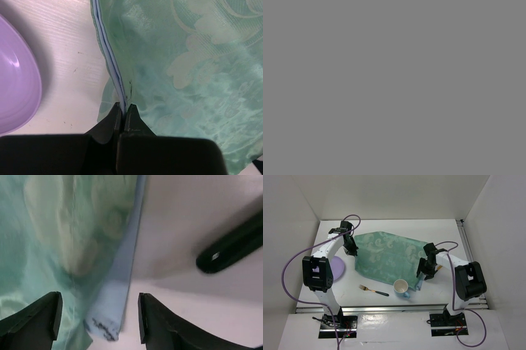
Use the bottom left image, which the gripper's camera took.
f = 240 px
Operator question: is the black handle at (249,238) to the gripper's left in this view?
No
